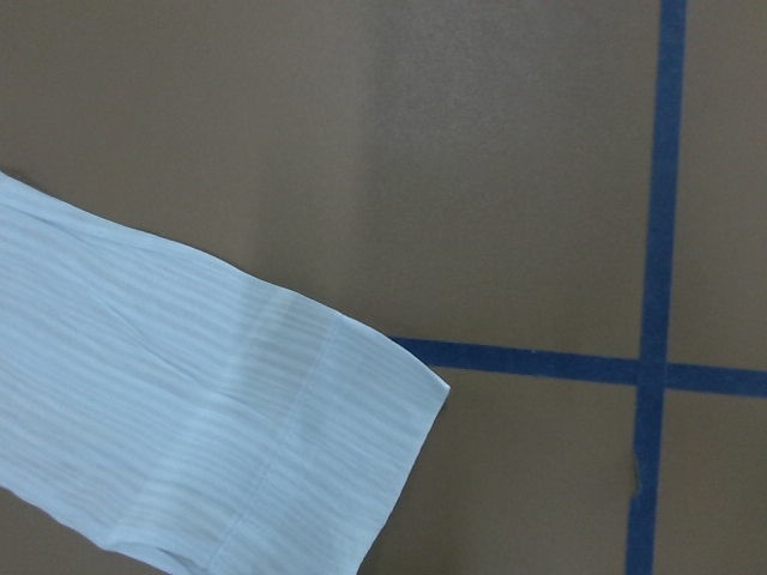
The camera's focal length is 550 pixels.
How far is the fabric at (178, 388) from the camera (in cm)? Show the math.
Real size ≈ 12.0 cm
Endpoints: (110, 548), (231, 266)
Apparent size = √((231 − 110)² + (548 − 266)²) = 307 px
Depth = focal length × real size ÷ apparent size = 550 × 12.0 ÷ 307 = 21.5 cm
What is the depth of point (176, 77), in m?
0.23
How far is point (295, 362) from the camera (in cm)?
21.7
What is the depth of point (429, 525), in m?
0.21
